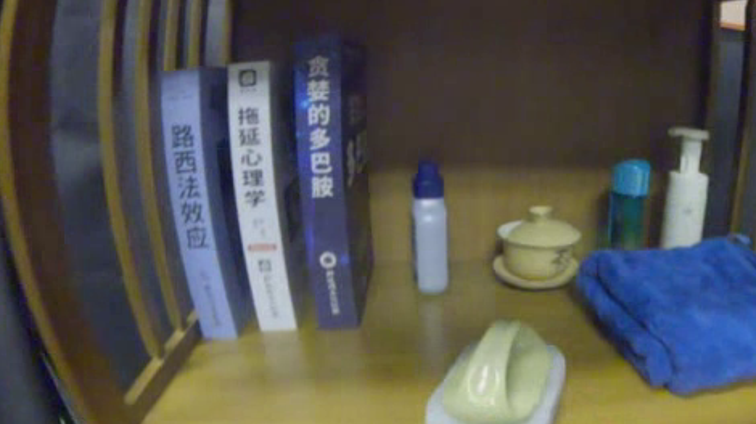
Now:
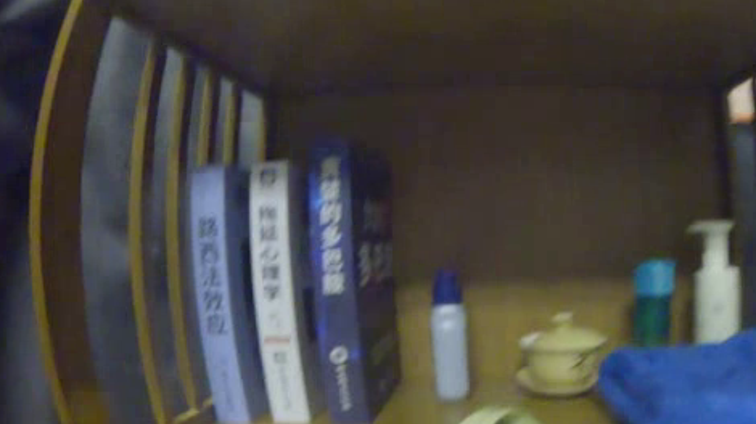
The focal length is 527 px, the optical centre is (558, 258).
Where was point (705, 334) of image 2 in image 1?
[673, 235]
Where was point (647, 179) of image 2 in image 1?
[627, 75]
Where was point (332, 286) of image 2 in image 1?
[320, 190]
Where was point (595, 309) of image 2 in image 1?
[567, 198]
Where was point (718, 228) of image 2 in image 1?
[696, 135]
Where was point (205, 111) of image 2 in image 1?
[172, 9]
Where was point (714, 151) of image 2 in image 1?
[698, 53]
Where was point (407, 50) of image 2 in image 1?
out of view
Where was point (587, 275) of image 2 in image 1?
[561, 164]
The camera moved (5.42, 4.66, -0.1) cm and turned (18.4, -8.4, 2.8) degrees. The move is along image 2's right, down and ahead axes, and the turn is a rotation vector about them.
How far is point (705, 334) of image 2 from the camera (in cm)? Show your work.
Same point in image 1: (673, 235)
Lens distortion: too large to triangulate
Estimated depth ≈ 51.9 cm
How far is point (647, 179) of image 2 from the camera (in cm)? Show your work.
Same point in image 1: (627, 75)
Lens distortion: too large to triangulate
Estimated depth ≈ 58.7 cm
